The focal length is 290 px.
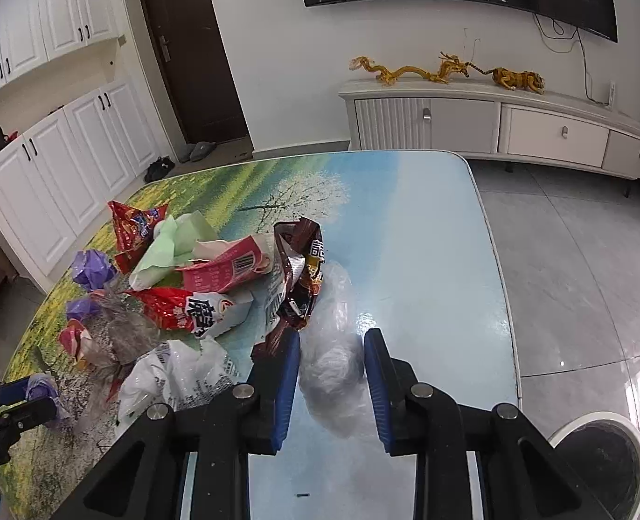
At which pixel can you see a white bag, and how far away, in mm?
(182,374), 129 mm

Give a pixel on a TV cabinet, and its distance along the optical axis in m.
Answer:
[499,127], 0.879 m

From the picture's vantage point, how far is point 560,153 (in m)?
0.85

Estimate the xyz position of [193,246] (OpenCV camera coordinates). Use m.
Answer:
(-0.106, -0.012, 0.226)

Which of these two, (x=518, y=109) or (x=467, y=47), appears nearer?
(x=518, y=109)

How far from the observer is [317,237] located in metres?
0.20

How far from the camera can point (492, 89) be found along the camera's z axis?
833mm

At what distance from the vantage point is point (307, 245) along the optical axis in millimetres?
194

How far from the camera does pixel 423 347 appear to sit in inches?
6.06

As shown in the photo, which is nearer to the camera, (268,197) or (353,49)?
(268,197)

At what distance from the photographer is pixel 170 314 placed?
0.18m

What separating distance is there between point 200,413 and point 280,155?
1.56 meters

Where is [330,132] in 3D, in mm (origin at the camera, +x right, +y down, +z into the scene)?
(51, -643, 1345)

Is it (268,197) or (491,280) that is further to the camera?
(268,197)

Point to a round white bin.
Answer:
(602, 458)

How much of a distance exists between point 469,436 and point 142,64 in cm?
258.6

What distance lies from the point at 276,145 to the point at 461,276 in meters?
1.48

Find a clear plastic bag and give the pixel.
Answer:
(331,360)

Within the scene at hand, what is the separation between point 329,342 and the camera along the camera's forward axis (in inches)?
4.45

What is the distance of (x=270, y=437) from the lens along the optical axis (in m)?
0.06

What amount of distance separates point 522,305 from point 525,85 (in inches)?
37.36
